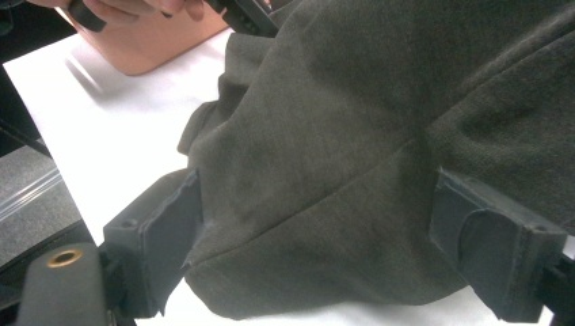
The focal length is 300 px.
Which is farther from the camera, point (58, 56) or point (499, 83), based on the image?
point (58, 56)

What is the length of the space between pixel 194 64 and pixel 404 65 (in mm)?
269

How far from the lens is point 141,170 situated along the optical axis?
0.243m

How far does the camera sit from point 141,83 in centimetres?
31.7

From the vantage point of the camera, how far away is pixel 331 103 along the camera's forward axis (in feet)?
0.430

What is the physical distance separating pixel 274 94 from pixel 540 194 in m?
0.106

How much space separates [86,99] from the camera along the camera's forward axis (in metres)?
0.311

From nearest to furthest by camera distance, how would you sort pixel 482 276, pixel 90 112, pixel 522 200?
pixel 482 276, pixel 522 200, pixel 90 112

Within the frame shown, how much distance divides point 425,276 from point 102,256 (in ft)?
0.388

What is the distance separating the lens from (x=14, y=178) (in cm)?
115.4

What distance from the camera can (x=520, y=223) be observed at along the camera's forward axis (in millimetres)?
63

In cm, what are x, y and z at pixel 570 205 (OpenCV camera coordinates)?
(9.1, 1.4, 9.4)

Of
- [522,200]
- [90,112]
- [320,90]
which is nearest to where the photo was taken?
[522,200]

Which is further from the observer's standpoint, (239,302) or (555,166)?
(239,302)

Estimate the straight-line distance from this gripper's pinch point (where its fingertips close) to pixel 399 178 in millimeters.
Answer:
39

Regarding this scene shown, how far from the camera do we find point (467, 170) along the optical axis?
3.78 inches

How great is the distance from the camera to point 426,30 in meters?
0.106

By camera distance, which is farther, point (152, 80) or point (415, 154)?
point (152, 80)

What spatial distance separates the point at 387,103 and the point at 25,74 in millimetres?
436

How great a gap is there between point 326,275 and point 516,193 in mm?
79

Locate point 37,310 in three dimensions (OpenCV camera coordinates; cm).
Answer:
(-4.2, 2.5, 4.9)

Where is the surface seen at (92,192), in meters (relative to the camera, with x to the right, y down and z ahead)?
(-0.156, 0.023, 0.235)

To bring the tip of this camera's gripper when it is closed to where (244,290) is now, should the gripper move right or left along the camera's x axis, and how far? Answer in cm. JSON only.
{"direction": "left", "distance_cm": 2.9}

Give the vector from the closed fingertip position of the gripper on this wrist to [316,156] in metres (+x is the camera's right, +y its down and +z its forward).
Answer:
(0.004, -0.009, 0.016)

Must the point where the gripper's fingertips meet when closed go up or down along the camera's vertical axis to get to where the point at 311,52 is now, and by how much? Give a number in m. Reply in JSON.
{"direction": "up", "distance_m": 0.056}

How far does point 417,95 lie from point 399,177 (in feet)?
0.109

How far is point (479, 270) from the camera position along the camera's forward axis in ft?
0.242
